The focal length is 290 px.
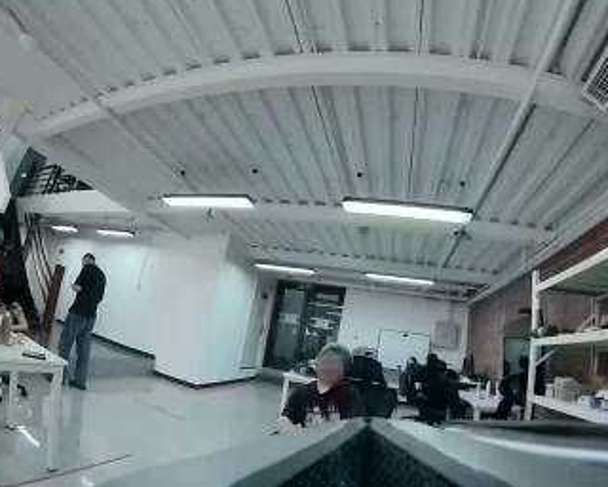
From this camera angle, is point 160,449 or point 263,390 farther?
point 263,390

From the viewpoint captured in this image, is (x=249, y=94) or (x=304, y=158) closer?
(x=249, y=94)

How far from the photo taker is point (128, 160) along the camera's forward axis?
3.577m

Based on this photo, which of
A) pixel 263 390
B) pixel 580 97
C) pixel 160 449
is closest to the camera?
pixel 580 97

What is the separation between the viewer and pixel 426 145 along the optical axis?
86.50 inches

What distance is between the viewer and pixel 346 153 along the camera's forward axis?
261.8 cm

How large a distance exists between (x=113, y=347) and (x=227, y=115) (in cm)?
522.9

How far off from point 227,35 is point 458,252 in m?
4.017

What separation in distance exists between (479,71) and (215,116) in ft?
6.986

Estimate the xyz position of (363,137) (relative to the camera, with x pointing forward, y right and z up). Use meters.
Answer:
(2.351, 0.481, 0.907)

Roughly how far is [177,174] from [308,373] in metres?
3.018

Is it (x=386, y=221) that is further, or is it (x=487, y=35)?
(x=386, y=221)

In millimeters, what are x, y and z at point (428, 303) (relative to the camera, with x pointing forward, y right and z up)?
(5016, 2367, -1133)

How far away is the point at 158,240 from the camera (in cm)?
592.2

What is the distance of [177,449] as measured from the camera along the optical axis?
7.203 feet

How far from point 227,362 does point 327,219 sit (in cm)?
374.3

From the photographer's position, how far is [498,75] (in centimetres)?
128.1

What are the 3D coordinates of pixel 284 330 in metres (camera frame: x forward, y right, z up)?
(5.616, -0.434, -1.721)

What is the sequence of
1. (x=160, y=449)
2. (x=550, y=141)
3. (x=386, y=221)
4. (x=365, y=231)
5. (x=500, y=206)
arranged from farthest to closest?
(x=365, y=231) → (x=386, y=221) → (x=500, y=206) → (x=160, y=449) → (x=550, y=141)

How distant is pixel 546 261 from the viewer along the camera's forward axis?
8.552ft

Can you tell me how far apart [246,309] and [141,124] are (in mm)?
4207

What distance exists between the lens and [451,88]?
141.2 centimetres

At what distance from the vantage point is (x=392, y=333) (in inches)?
195.26
